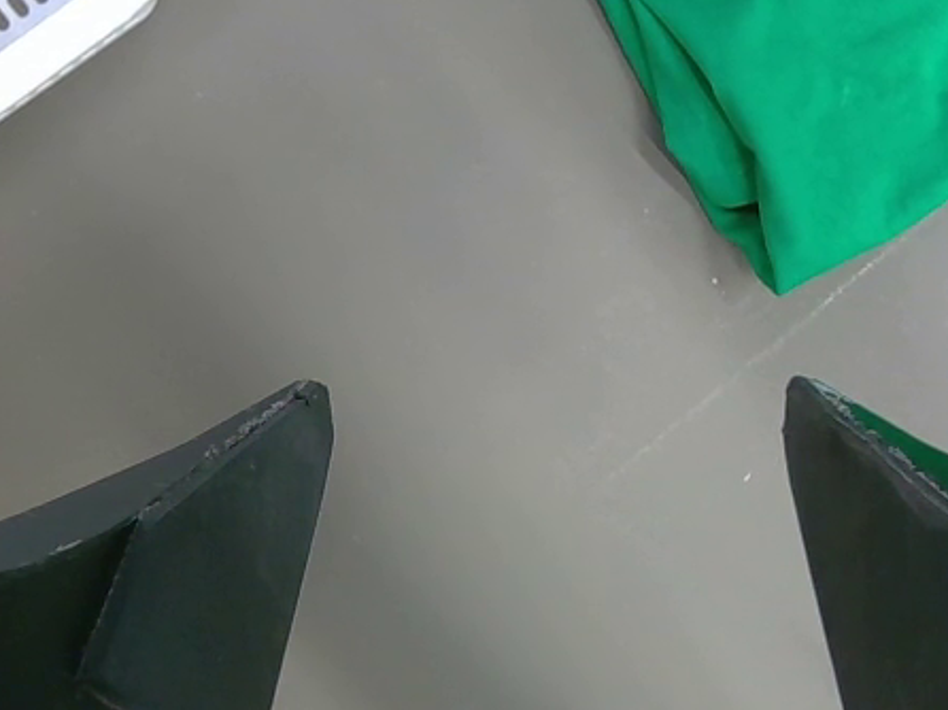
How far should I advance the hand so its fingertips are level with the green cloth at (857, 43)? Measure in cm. 23.1 centimetres
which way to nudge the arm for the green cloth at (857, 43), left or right right
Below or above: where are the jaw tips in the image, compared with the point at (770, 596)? above
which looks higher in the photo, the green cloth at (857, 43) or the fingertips the green cloth at (857, 43)
